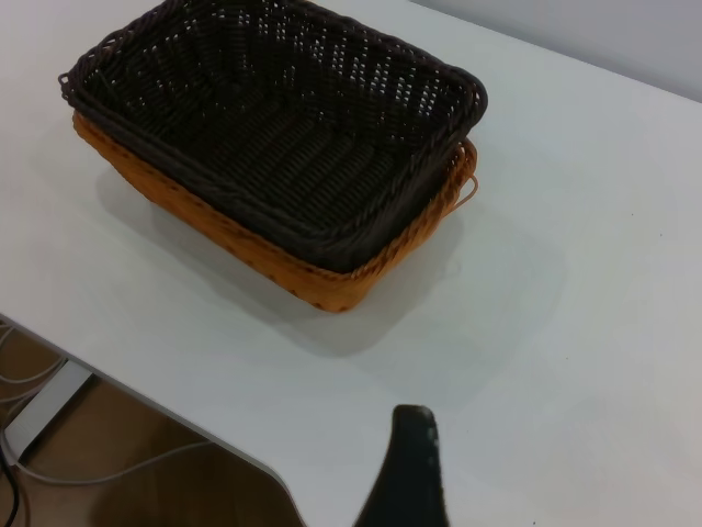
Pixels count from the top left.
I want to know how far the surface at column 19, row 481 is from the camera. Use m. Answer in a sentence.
The surface at column 19, row 481 sits 1.342 meters from the camera.

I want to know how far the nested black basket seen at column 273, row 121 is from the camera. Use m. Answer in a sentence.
The nested black basket seen at column 273, row 121 sits 0.663 meters from the camera.

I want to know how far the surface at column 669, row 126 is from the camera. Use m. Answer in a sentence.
The surface at column 669, row 126 sits 0.699 meters from the camera.

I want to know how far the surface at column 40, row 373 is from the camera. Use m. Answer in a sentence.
The surface at column 40, row 373 sits 1.488 meters from the camera.

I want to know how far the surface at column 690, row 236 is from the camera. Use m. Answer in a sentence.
The surface at column 690, row 236 sits 0.613 meters from the camera.

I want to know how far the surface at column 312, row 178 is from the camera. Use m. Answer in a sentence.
The surface at column 312, row 178 sits 0.620 meters from the camera.

